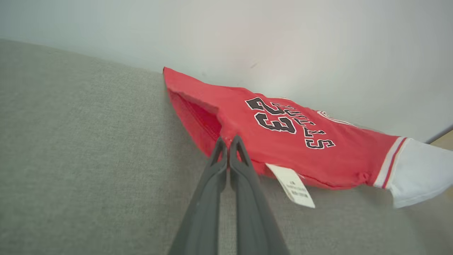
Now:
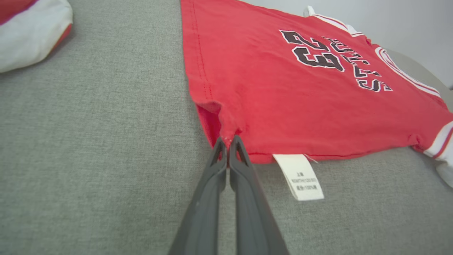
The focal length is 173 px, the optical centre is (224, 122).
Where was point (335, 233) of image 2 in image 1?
out of view
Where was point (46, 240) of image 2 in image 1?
out of view
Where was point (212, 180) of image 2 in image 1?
on the gripper
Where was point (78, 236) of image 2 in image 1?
out of view
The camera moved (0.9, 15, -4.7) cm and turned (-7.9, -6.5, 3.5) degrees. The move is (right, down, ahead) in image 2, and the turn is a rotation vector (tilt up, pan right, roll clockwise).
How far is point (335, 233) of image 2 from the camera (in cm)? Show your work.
In image 1: out of view, so can't triangulate
Depth by eye ≈ 12.2 cm
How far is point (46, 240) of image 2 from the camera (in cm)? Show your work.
In image 1: out of view, so can't triangulate
Depth by eye ≈ 8.1 cm
